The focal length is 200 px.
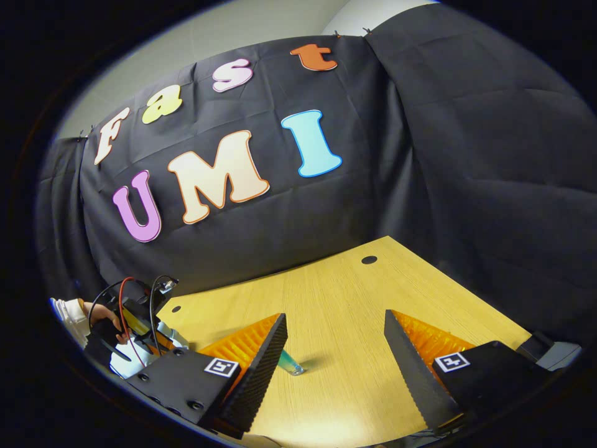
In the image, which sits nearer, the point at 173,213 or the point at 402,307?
the point at 402,307

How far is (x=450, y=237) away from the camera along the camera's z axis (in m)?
0.76

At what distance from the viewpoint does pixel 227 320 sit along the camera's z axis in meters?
0.56

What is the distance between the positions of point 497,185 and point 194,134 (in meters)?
1.22

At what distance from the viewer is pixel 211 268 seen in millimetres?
786

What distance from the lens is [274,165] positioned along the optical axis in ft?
2.44

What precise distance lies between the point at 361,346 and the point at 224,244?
0.64 meters

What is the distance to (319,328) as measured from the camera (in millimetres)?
428

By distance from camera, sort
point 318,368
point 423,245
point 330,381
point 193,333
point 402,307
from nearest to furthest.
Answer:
point 330,381
point 318,368
point 402,307
point 193,333
point 423,245

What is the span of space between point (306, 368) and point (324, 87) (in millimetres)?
1135

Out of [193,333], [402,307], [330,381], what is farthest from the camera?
[193,333]

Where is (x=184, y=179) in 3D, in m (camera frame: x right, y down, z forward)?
(-0.476, -0.206, 0.707)

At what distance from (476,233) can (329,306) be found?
70.3 cm

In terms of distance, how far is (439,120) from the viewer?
57.5cm

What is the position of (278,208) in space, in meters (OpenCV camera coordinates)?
(-0.076, -0.066, 0.760)

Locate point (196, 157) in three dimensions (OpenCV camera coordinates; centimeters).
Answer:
(-43.3, -31.0, 70.7)

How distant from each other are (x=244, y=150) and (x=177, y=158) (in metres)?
0.31

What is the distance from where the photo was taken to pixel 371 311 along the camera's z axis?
42.3 centimetres

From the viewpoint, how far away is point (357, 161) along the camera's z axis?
2.508 ft

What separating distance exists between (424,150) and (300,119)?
0.59m

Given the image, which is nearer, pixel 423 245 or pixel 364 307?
pixel 364 307

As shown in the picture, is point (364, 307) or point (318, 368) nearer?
point (318, 368)

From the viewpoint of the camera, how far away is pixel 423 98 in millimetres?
590
